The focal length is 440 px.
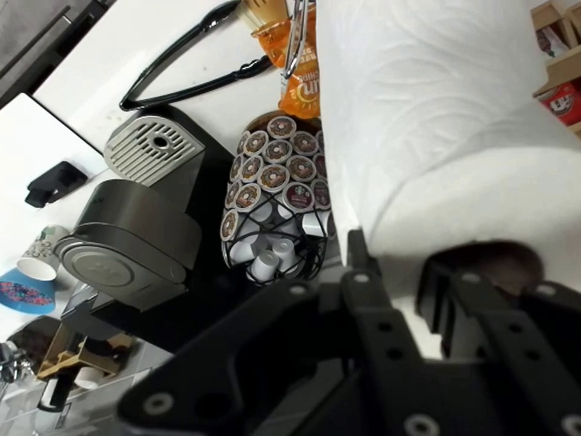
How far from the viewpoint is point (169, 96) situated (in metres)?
0.79

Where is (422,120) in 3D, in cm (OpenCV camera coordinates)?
(4.3, -3.2, 14.2)

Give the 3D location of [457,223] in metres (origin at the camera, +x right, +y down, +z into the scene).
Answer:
(0.053, 0.002, 0.138)

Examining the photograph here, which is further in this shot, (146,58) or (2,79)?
(2,79)

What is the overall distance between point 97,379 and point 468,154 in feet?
4.54

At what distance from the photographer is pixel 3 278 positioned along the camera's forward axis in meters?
1.22

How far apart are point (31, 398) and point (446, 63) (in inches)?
69.82

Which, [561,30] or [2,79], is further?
[2,79]

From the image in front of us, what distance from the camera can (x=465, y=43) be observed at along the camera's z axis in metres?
0.15

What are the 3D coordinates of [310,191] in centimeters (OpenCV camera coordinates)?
(3.1, -4.2, 68.4)

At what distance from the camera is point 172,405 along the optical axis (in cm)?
8.5

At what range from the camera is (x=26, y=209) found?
1.07 meters

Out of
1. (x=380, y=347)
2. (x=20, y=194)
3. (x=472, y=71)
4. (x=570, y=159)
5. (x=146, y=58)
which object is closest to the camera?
(x=380, y=347)

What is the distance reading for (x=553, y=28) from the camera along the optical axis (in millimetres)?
627

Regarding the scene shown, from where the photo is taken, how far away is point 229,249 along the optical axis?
68.8 cm

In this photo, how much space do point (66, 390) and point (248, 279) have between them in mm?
901

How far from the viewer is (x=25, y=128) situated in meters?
0.88

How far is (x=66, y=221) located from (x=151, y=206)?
534 millimetres

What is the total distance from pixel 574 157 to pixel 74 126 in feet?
2.99

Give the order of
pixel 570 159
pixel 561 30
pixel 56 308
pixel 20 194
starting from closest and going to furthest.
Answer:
pixel 570 159, pixel 561 30, pixel 20 194, pixel 56 308

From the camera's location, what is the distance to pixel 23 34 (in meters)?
1.67

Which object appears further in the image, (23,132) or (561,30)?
(23,132)

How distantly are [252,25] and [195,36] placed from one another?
9.3 centimetres
